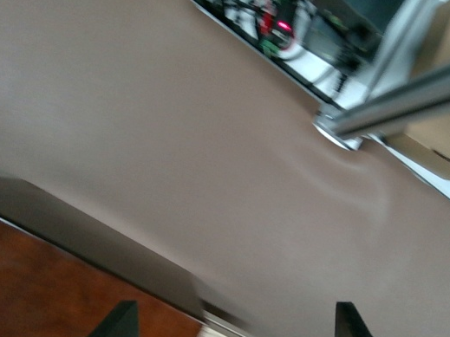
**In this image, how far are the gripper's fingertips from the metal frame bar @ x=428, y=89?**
270 mm

